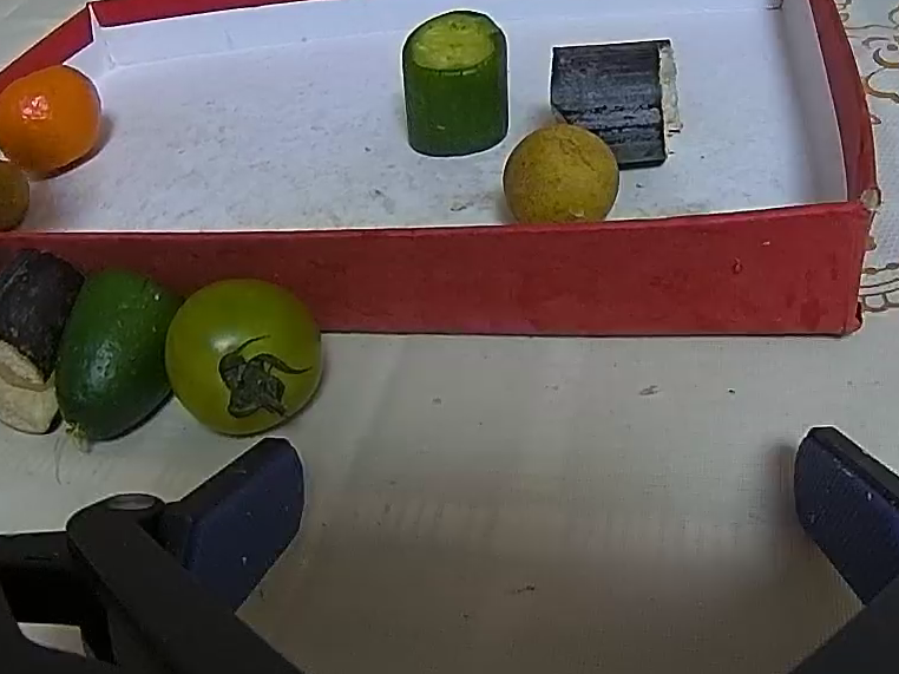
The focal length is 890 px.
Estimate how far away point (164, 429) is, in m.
0.187
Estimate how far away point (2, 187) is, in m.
0.257
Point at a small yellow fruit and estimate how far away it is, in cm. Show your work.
Location: (560, 175)
Edge pixels: (503, 175), (618, 170)
Size in pixels = sqrt((618 - 503)^2 + (175 - 170)^2) = 115 px
Physical size ≈ 2.8 cm
Distance = focal length * physical size / size in pixels = 890 * 2.8 / 115 = 21.7 cm
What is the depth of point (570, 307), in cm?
19.1
